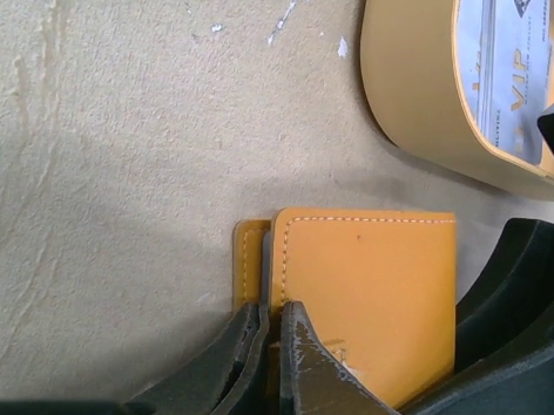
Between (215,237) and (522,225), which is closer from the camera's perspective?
(215,237)

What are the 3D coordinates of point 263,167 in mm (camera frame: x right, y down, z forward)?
(-4, -12, 159)

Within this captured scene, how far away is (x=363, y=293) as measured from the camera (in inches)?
6.16

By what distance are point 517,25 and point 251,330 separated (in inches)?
6.86

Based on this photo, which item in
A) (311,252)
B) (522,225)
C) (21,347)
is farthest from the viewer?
(522,225)

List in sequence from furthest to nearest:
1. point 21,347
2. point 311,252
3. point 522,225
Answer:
point 522,225
point 311,252
point 21,347

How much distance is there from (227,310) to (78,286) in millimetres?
46

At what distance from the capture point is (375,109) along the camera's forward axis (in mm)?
181

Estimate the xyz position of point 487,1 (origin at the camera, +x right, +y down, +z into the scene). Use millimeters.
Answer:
(81, -79, 192)

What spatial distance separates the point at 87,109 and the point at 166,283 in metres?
0.050

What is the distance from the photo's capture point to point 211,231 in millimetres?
149

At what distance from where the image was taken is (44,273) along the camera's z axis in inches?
4.73

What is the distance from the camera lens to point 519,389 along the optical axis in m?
0.154

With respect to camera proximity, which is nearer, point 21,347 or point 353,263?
point 21,347

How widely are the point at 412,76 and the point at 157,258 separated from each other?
0.097 meters

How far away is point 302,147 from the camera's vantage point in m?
0.169

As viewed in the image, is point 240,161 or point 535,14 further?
point 535,14

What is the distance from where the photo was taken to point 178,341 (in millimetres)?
144

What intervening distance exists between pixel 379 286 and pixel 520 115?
110mm

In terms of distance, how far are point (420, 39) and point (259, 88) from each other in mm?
52

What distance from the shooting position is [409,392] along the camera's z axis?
16.5 cm

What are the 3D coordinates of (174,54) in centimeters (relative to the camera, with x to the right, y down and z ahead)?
(-2.7, -4.1, 13.7)

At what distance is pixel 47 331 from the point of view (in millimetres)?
121
